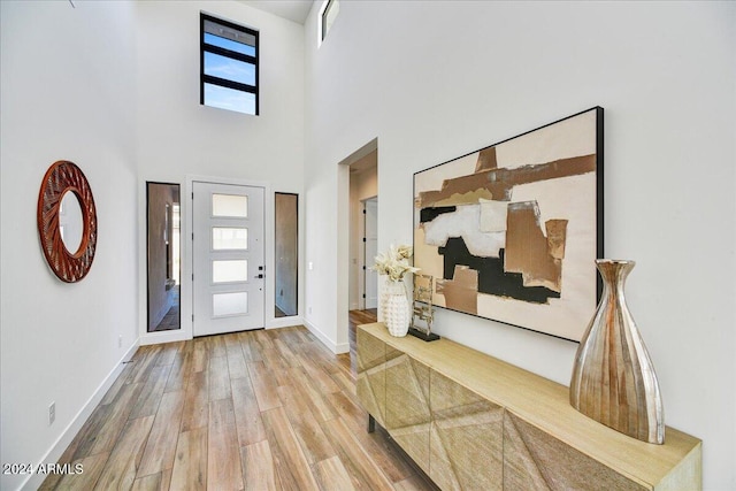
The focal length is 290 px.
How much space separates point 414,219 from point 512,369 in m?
1.14

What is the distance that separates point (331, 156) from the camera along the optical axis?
3781mm

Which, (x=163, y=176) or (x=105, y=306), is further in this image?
(x=163, y=176)

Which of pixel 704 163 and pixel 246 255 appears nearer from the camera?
pixel 704 163

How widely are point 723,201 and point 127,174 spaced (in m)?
4.85

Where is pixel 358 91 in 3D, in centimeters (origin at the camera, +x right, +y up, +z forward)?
(-11, 166, 309)

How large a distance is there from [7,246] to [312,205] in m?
3.27

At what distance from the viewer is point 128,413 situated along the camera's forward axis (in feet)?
7.81

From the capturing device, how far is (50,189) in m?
1.83

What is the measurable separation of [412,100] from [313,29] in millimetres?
3487

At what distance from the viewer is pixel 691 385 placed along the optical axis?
0.92m

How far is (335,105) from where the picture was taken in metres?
3.69

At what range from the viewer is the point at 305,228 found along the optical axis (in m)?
4.88

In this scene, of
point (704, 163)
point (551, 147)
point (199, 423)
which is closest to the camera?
point (704, 163)

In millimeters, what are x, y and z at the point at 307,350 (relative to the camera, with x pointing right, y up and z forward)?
(-794, -1377, 3779)

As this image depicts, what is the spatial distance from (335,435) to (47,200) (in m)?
2.46

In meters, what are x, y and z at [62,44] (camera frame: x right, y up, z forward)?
(-2.15, 1.42, 2.02)

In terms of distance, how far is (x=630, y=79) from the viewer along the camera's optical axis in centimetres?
105

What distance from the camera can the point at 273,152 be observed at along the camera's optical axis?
15.6ft

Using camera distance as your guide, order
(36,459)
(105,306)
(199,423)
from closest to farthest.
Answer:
(36,459) < (199,423) < (105,306)

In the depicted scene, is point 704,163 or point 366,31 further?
point 366,31

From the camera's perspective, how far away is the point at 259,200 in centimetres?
465

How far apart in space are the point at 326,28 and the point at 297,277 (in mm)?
3861
